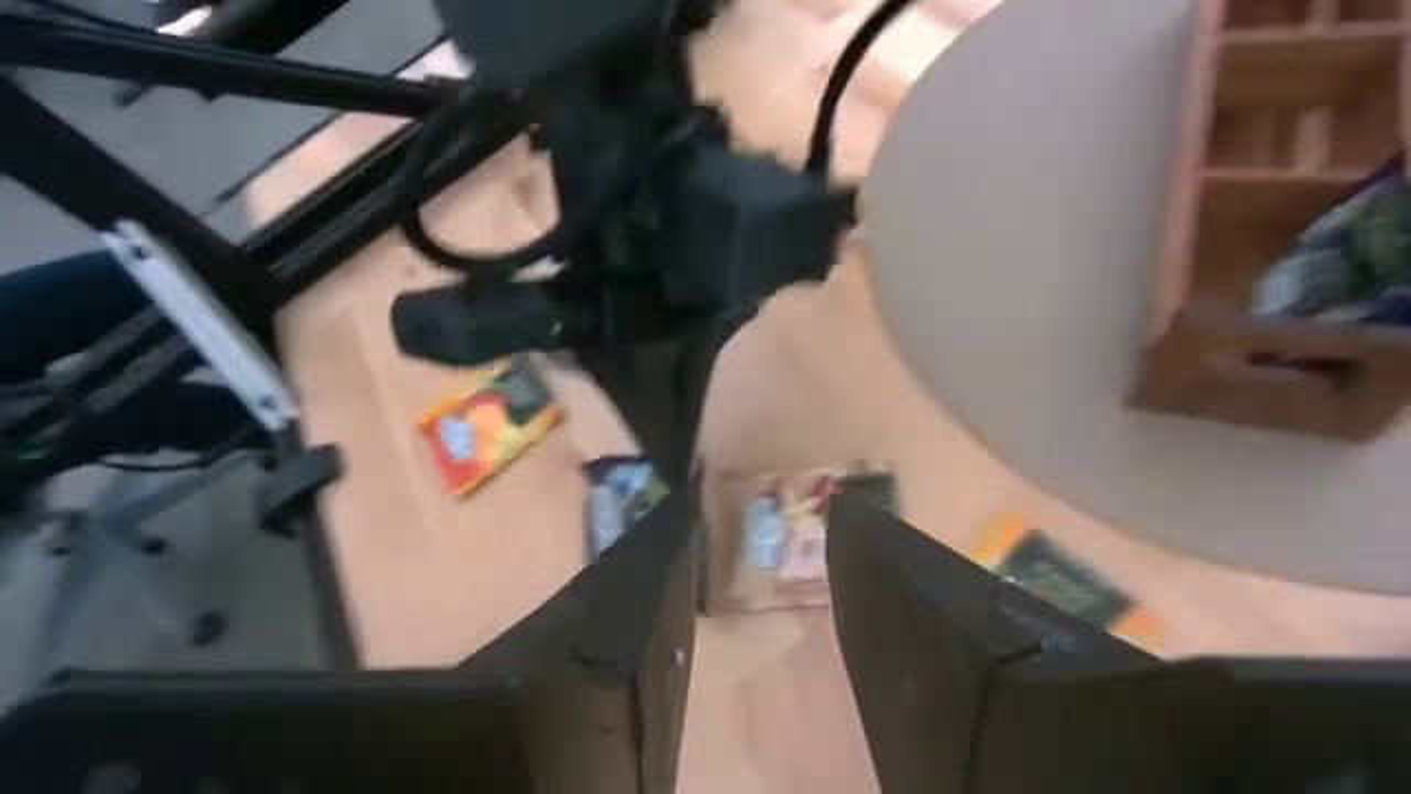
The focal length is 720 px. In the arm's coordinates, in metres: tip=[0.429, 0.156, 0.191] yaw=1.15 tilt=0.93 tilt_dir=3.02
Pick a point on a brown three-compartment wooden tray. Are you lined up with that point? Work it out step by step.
Brown three-compartment wooden tray: pixel (1301, 65)
Going straight down, the gripper lands at: (917, 693)
Offset right in the image ~ 0.196 m
Offset up in the image ~ 0.236 m
Image right, in the arm's axes = (cos(yaw), sin(yaw)) = (cos(1.15), sin(1.15)) = (0.408, 0.913)
Image up, in the arm's axes = (-sin(yaw), cos(yaw)) = (-0.913, 0.408)
Move = offset right * image right + offset up * image up = 0.196 * (0.408, 0.913) + 0.236 * (-0.913, 0.408) = (-0.136, 0.275) m
Target = tip + move = (0.429, 0.156) + (-0.136, 0.275) = (0.293, 0.431) m
Length of the move = sqrt((-0.136)**2 + 0.275**2) = 0.307 m
Lined up (within 0.02 m)? 0.307 >= 0.02, so no
